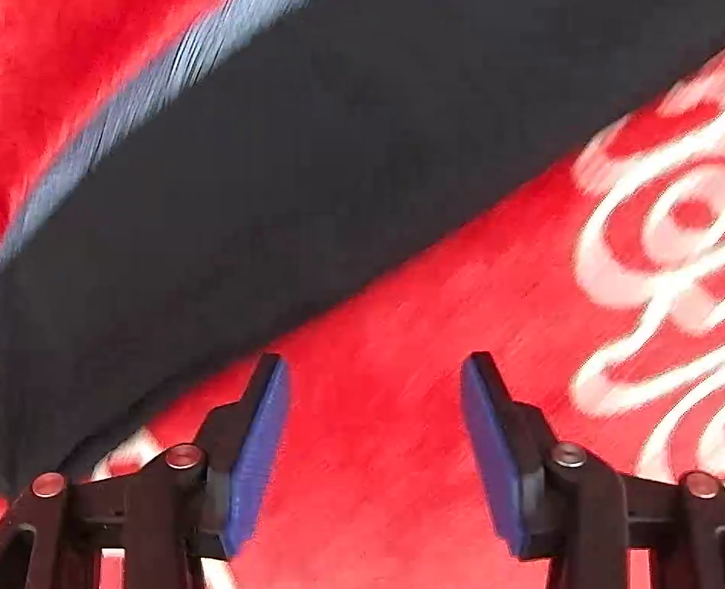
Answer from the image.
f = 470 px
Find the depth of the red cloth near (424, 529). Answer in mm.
155 millimetres
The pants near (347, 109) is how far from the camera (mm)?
184 millimetres
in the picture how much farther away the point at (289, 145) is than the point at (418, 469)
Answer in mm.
34 millimetres
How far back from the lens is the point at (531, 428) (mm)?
85 millimetres
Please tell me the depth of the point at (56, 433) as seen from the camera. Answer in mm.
247 millimetres
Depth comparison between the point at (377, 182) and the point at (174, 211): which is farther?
the point at (174, 211)
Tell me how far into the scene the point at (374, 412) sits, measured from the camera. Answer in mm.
165 millimetres
